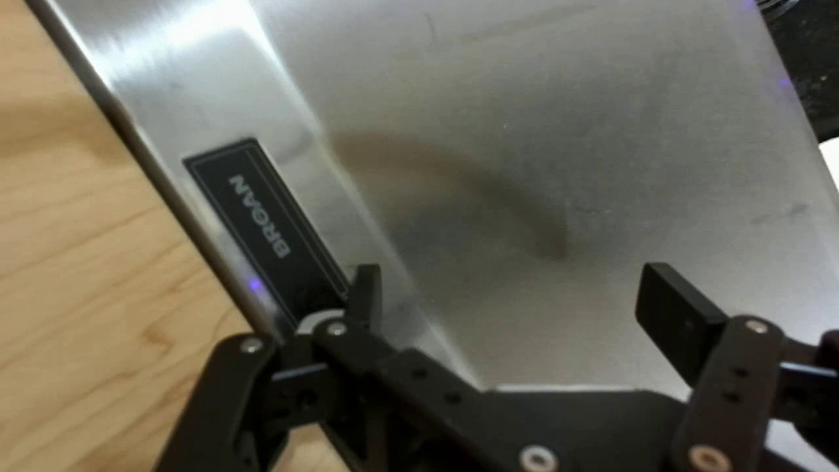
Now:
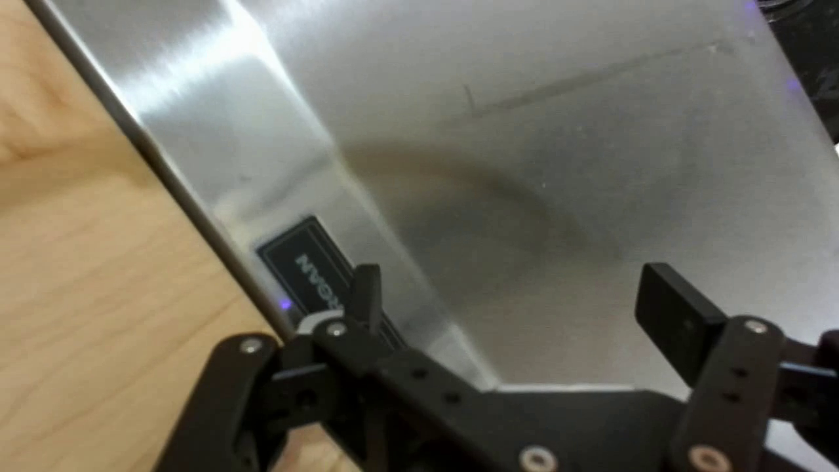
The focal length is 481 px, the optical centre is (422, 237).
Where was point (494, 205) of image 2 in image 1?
[453, 147]
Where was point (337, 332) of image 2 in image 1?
on the gripper
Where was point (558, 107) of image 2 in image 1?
[523, 43]
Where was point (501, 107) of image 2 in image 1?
[464, 40]
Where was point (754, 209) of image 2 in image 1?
[718, 162]
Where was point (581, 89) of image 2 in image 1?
[549, 24]
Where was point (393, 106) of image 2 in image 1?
[350, 33]
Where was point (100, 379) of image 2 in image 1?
out of view
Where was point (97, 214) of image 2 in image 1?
out of view
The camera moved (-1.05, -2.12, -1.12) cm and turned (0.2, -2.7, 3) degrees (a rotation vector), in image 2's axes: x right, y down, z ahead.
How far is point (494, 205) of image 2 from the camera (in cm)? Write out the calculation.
Match in image 1: (453, 147)
Lens distortion: small
Corrected for the turn = (453, 147) rotated by (-0.2, 2.7, -3) degrees = (471, 146)
Disparity in y = 146 − 205 = -59 px
Pixels from centre = 146 − 237 = -91 px
Depth = (focal length × move down − pixels from centre × move ahead) / disparity = (481 × (-2.12) − (-91) × (-1.12)) / (-59) = (-1019.72 − 101.92) / (-59) = -1121.64 / (-59) = 19.0 cm
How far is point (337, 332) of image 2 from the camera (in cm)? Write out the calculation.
Match in image 1: it moves with the camera, so can't triangulate
Depth by eye ≈ 11.4 cm
